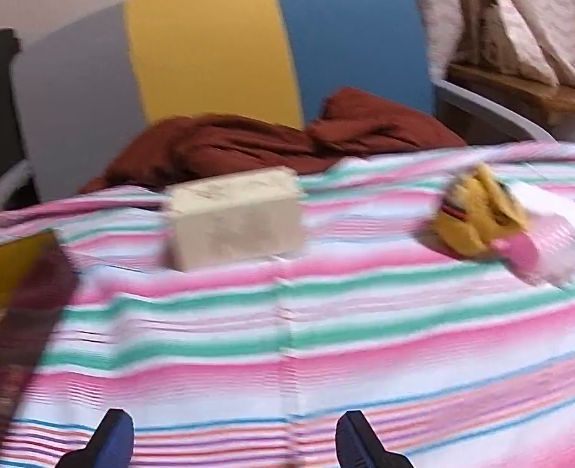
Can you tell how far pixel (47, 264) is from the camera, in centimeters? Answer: 24.1 cm
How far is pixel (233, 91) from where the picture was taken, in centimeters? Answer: 89.7 cm
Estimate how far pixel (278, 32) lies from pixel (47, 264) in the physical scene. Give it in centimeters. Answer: 83.1 cm
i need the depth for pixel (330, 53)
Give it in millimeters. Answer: 890 mm
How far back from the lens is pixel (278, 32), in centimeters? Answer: 86.3 cm
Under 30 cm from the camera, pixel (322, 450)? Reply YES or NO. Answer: YES
